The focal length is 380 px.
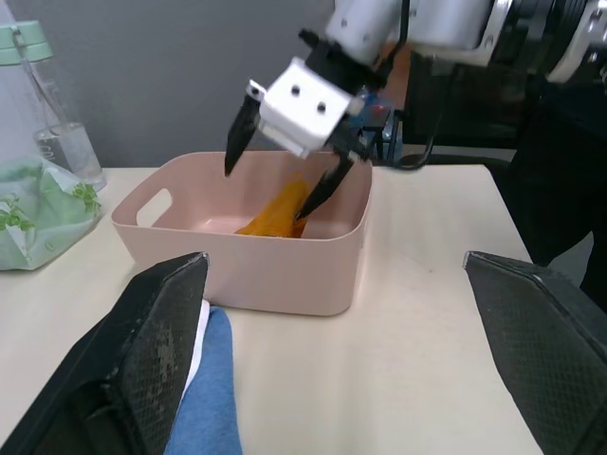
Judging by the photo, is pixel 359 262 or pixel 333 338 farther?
pixel 359 262

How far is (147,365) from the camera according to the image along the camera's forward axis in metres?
0.06

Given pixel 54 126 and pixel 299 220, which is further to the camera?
pixel 54 126

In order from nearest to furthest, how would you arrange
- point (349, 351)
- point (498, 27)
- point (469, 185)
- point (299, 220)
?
point (498, 27) < point (349, 351) < point (299, 220) < point (469, 185)

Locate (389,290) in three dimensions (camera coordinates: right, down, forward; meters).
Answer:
(0.083, 0.062, 0.356)

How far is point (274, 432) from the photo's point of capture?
0.841 ft

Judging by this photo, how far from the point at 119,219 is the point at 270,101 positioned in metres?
0.21

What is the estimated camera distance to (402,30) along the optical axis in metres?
0.26

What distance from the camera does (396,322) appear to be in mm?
324

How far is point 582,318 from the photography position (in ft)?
0.20

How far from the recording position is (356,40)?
10.28 inches

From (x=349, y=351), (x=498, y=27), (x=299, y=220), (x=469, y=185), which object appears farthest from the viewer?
(x=469, y=185)

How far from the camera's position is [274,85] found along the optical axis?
24.6 cm

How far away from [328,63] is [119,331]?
252 millimetres

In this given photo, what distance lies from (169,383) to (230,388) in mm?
235

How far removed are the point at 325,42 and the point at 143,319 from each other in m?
0.26

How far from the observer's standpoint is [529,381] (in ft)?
0.24

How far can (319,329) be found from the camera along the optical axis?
0.33 metres

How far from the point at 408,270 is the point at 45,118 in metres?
0.54

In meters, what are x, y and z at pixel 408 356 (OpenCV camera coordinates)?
(0.084, 0.104, 0.295)

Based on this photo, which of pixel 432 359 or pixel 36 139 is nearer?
pixel 432 359

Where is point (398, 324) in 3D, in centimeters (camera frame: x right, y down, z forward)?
(8.3, 8.5, 32.1)

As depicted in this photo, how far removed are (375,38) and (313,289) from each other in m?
0.20
